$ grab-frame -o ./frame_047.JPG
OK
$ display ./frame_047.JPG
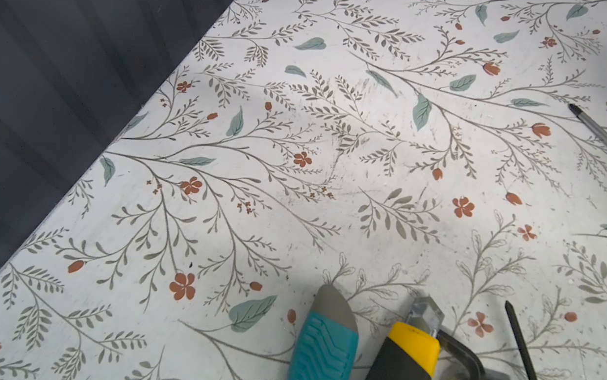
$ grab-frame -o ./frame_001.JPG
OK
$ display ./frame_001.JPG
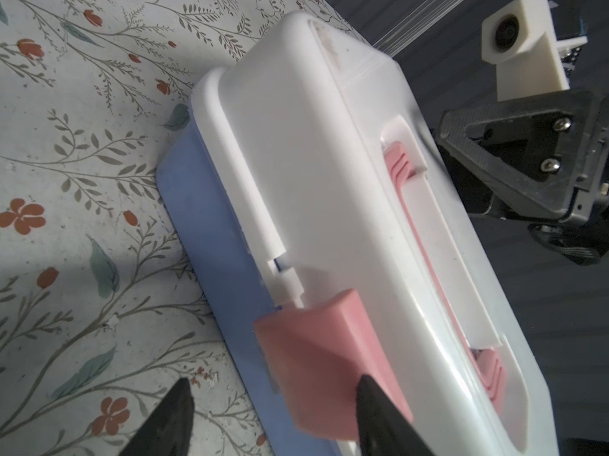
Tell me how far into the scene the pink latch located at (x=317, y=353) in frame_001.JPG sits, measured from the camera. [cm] 10.2
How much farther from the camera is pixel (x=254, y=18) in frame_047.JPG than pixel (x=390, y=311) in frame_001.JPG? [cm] 25.0
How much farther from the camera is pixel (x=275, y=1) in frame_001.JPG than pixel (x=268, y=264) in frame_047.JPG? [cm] 17.3
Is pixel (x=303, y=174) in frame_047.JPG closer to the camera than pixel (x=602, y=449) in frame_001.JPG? Yes.
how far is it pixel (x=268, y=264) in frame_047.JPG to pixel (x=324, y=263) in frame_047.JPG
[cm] 3.9
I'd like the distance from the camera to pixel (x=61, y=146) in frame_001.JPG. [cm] 14.3
